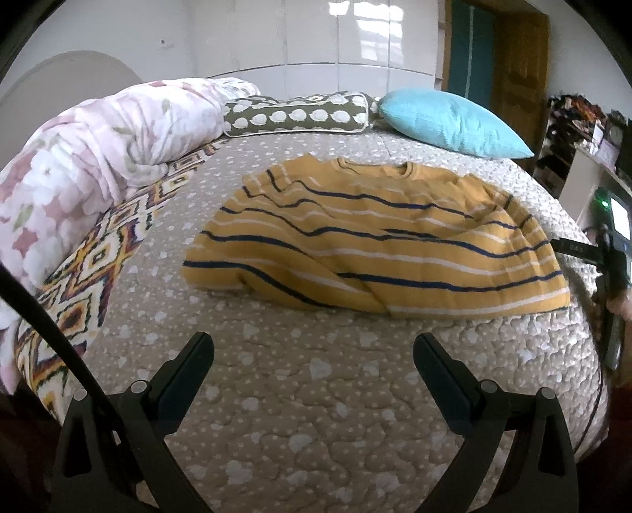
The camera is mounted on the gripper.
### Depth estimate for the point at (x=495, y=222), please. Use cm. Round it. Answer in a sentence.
Looking through the camera, the point at (x=495, y=222) is about 22 cm away.

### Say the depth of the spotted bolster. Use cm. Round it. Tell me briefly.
The spotted bolster is at a depth of 53 cm.

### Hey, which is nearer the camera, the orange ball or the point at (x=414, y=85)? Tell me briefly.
I can't find the orange ball in this picture.

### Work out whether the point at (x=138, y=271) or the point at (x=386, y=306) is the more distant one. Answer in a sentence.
Between the point at (x=138, y=271) and the point at (x=386, y=306), the greater distance from the camera belongs to the point at (x=138, y=271).

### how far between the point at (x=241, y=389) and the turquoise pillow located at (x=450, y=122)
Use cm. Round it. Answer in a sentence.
In the real scene, the point at (x=241, y=389) and the turquoise pillow located at (x=450, y=122) are separated by 64 cm, point to point.

